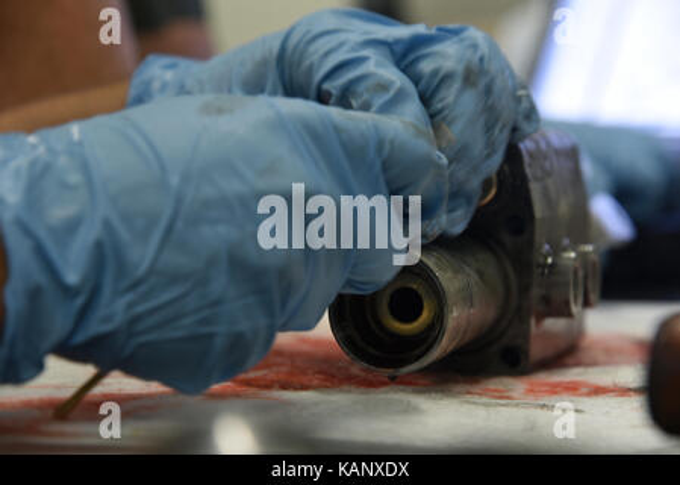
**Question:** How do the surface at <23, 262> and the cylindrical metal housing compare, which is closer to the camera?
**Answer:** the surface at <23, 262>

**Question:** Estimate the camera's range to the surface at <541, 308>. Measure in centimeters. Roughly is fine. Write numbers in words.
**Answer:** fifty-eight centimetres

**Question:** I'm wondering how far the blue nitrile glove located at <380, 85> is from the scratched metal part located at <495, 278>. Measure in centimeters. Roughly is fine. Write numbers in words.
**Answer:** eleven centimetres

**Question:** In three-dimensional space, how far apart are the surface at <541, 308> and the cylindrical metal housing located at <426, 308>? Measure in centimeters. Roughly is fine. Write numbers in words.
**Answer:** eight centimetres

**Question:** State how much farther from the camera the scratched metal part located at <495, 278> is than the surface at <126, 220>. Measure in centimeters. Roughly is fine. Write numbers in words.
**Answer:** thirteen centimetres

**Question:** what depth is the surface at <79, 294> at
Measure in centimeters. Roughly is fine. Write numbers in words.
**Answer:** forty-three centimetres

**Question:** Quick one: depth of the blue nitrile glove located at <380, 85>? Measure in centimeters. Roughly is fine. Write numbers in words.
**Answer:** fifty-one centimetres

